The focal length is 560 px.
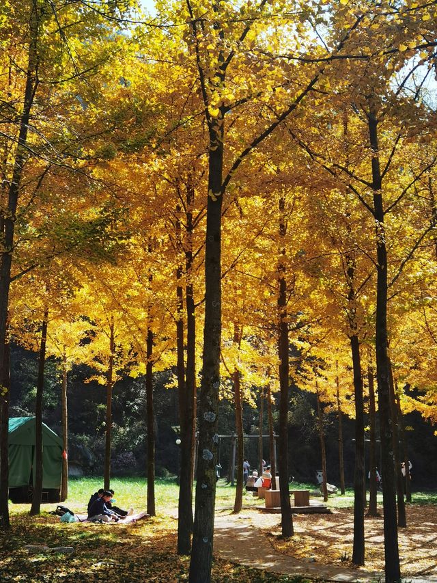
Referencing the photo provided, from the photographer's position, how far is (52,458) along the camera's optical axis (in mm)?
19453

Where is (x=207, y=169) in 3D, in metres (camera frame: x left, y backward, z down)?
(0.20, -9.83, -2.13)

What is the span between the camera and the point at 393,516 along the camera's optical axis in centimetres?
730

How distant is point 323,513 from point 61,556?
1089 cm

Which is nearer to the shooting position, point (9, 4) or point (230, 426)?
point (9, 4)

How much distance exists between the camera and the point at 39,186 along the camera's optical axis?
8.89 metres

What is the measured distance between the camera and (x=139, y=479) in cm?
3052

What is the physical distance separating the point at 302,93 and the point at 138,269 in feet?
19.1

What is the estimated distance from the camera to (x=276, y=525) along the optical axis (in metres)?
13.5

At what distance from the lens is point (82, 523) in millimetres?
12742

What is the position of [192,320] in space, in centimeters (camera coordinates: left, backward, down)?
(47, -998, 51)

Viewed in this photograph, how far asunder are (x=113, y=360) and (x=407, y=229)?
9.99 metres

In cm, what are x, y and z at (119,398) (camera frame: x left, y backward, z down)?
(653, -3734, 710)

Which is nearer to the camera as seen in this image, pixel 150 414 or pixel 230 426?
pixel 150 414

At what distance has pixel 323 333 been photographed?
516 inches

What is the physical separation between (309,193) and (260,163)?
0.99 m

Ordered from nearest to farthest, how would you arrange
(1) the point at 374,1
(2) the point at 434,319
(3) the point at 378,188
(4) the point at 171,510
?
(1) the point at 374,1, (3) the point at 378,188, (2) the point at 434,319, (4) the point at 171,510

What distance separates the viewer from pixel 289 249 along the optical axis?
10875 millimetres

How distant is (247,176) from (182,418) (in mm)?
5029

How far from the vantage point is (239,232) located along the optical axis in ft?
35.0

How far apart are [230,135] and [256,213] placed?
361 cm

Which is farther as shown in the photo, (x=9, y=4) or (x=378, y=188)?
(x=378, y=188)

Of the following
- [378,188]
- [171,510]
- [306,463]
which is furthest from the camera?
[306,463]
